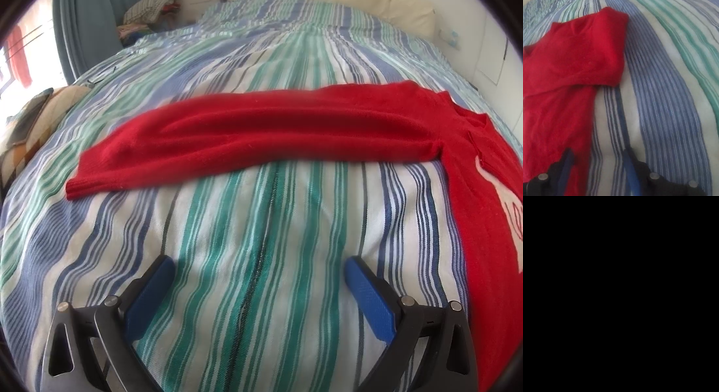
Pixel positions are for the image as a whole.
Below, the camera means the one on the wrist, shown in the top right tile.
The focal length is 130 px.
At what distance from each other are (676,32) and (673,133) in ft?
0.423

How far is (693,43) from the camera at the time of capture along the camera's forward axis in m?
0.134

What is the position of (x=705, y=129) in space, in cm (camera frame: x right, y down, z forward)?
(6.5, 2.0, 8.5)

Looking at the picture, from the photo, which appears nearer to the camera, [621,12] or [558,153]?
[558,153]

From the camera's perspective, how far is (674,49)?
138mm

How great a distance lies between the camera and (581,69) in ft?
0.477

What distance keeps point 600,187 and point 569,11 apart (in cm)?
42.1

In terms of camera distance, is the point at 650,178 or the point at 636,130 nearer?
the point at 650,178

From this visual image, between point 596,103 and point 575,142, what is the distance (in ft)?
0.140

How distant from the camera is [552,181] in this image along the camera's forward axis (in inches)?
2.35

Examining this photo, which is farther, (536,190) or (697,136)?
(697,136)

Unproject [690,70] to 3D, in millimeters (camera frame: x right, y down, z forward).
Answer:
(71, -29, 121)

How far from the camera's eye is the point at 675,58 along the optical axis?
0.434 ft

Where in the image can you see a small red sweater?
[543,101]

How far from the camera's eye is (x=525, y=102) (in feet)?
0.546

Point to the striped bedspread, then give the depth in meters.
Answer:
(672, 88), 0.114 meters

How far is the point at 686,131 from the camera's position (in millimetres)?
90

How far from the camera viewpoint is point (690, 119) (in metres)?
0.093

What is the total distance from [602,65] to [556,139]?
0.088 metres
